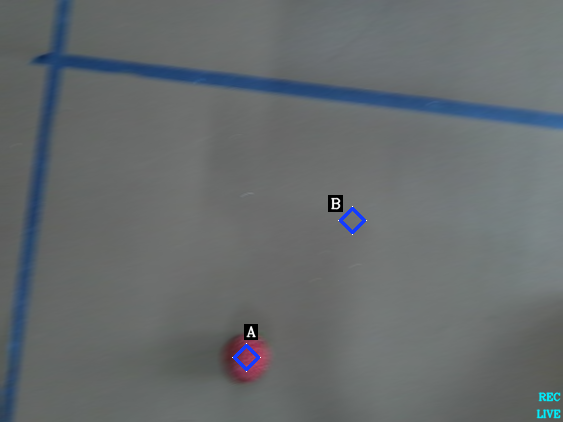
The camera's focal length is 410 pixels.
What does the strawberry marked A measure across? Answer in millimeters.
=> 31
